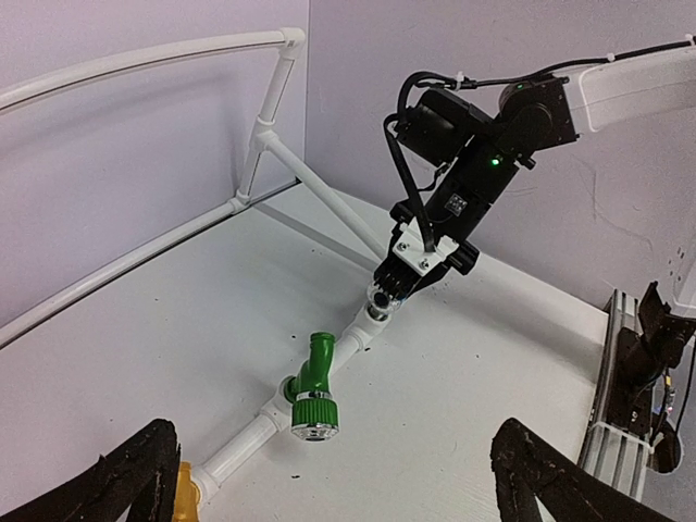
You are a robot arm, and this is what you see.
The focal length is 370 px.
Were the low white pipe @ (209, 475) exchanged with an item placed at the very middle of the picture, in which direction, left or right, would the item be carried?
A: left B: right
A: left
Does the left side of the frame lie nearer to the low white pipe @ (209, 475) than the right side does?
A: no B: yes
B: yes
